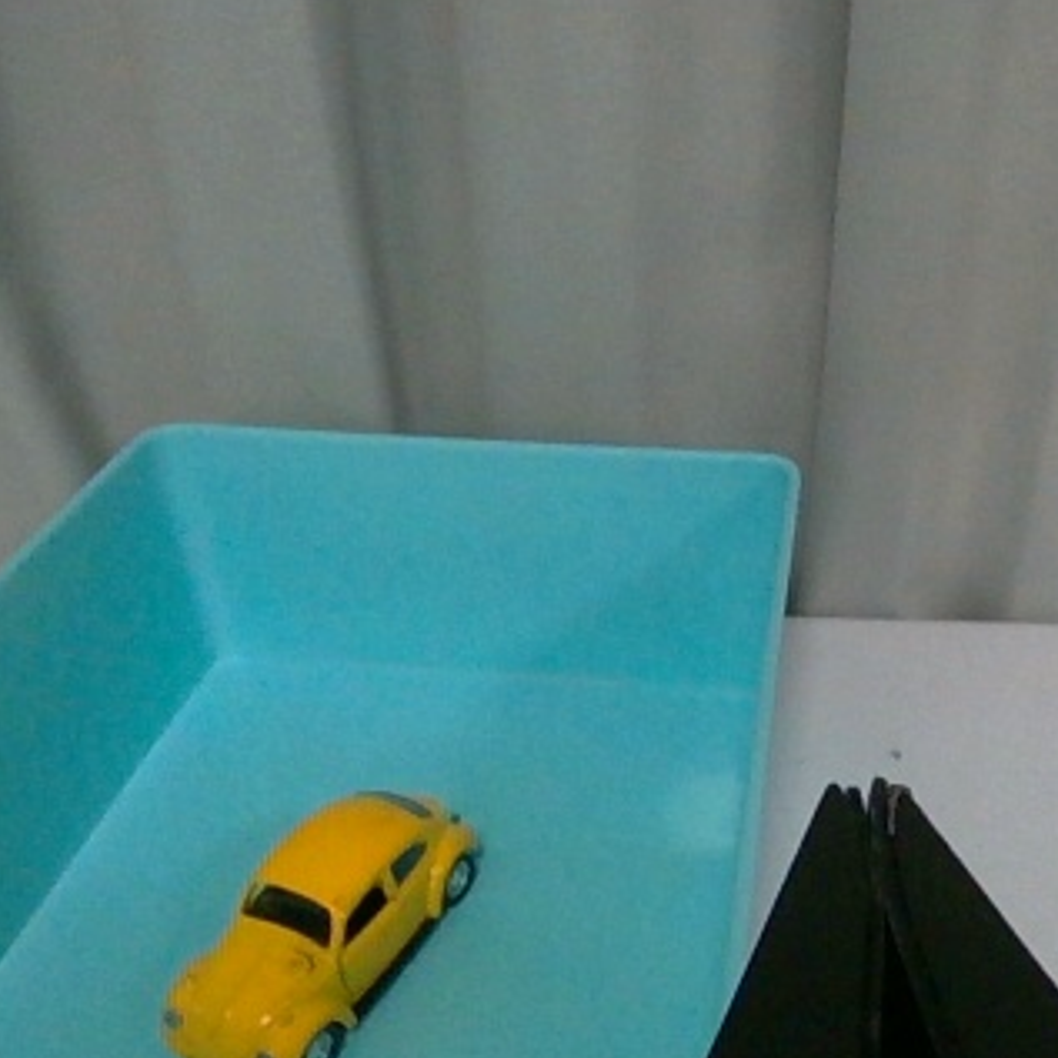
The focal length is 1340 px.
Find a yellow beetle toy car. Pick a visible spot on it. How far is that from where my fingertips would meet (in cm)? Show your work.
Where the fingertips would meet: at (836, 794), depth ≈ 10.2 cm
Yellow beetle toy car: at (265, 1012), depth ≈ 35.6 cm
Ahead = object depth - fingertip depth = 35.6 - 10.2 = 25.4 cm
Right of the fingertips ≈ -13.1 cm
Down from the fingertips ≈ 11.3 cm
Total distance = sqrt(ahead^2 + right^2 + down^2) = sqrt(25.4^2 + (-13.1)^2 + 11.3^2) = 30.7 cm
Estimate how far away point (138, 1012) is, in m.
0.388
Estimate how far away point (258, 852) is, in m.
0.443
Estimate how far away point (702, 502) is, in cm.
47.4
